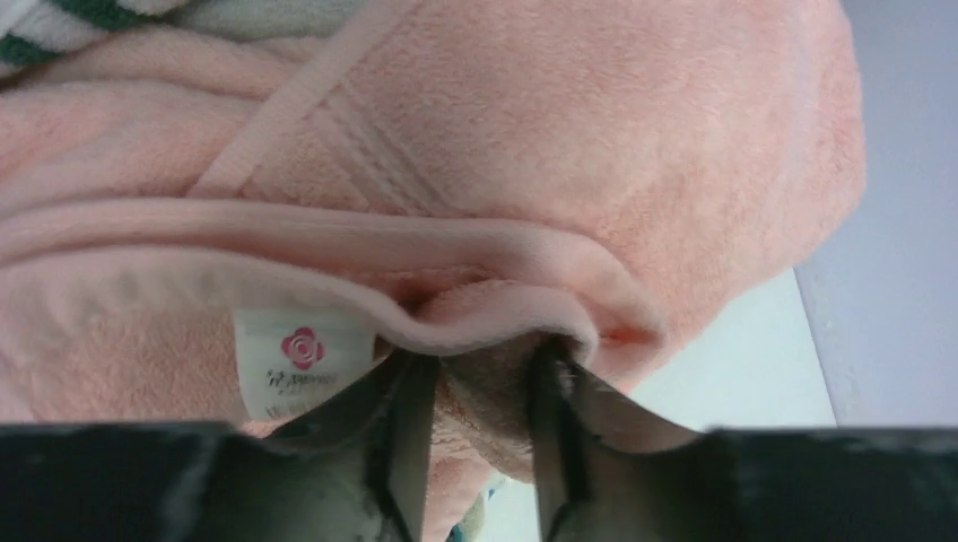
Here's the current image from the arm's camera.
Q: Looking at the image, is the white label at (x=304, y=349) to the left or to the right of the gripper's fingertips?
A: Left
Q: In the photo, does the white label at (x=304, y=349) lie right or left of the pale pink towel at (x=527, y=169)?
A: Left
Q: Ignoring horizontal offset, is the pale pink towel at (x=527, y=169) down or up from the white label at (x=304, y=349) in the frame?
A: Up
